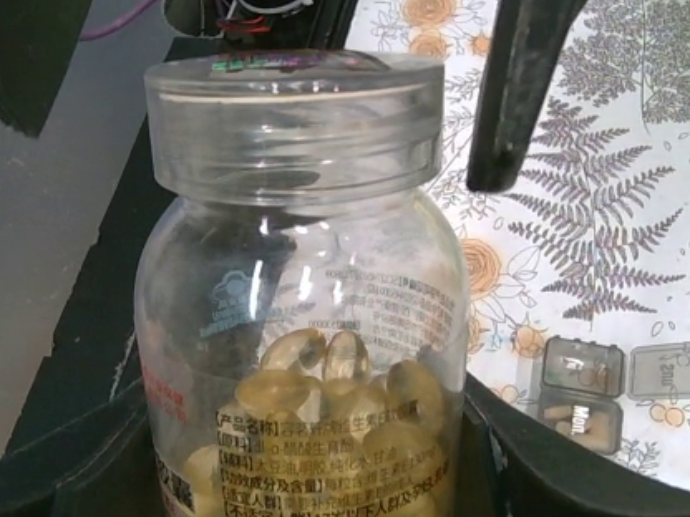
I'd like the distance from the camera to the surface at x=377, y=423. 9 cm
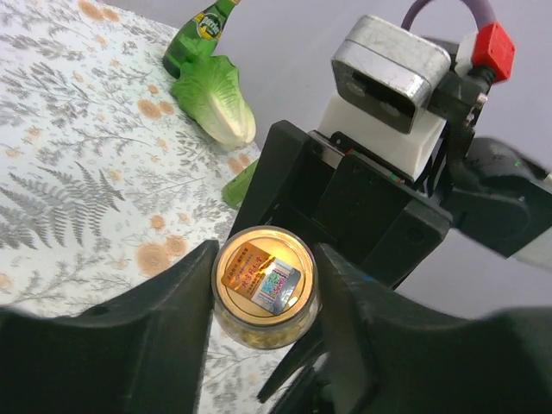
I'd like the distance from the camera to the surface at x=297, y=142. 17 cm
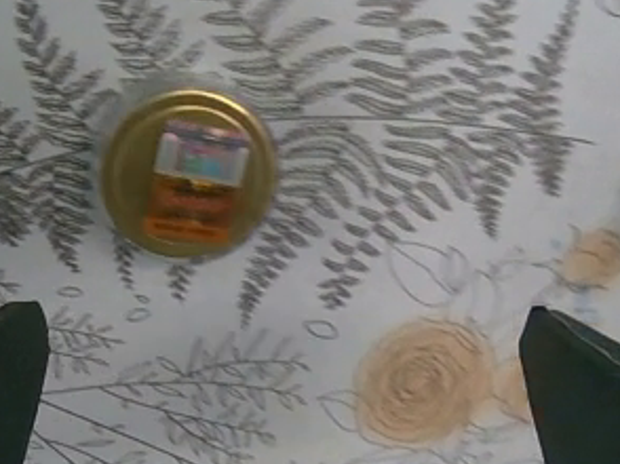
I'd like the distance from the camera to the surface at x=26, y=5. 16 cm
